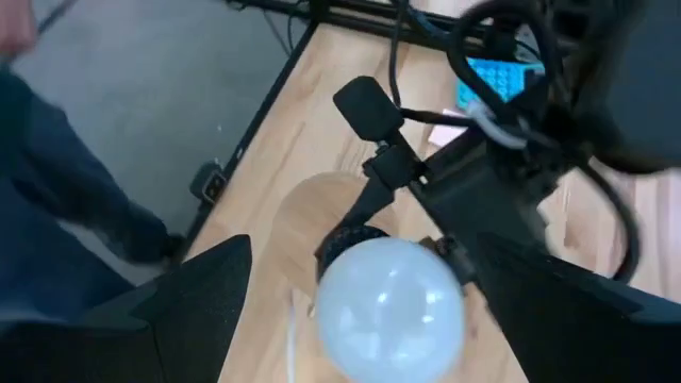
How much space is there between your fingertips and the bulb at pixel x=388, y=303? I estimate 2.9 centimeters.
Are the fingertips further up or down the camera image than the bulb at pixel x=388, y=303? The fingertips are further up in the camera image.
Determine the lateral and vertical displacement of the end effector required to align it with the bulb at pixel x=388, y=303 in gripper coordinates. The gripper should go 0.8 centimeters right and 2.7 centimeters down.
